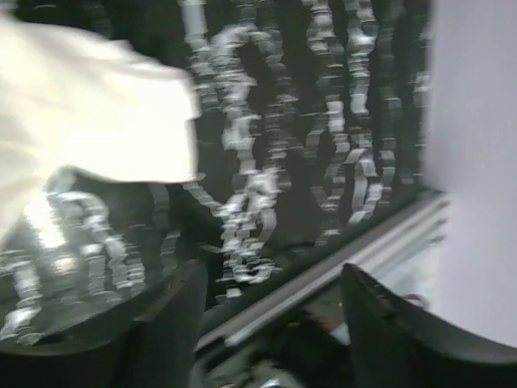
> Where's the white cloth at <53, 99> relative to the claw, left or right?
left
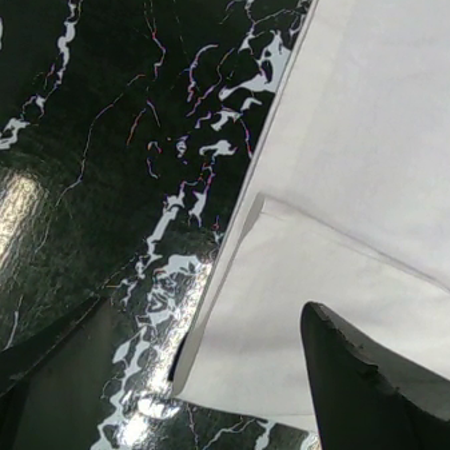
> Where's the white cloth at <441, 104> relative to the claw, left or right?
right
